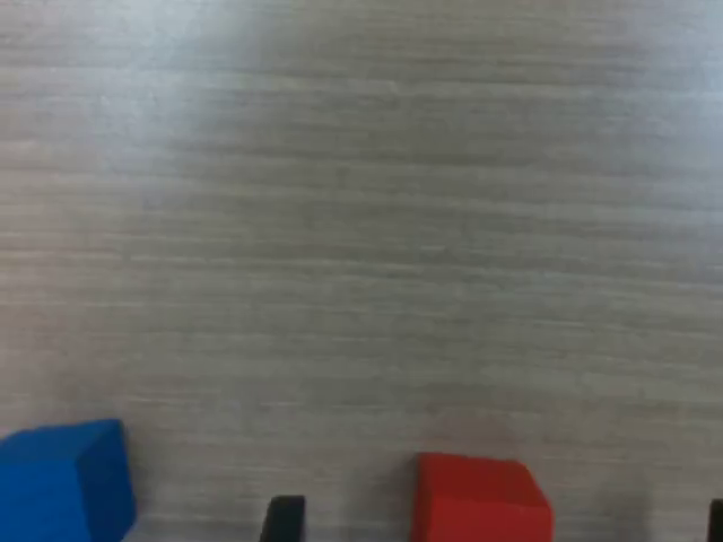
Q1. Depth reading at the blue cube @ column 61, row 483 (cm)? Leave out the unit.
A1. 13.8

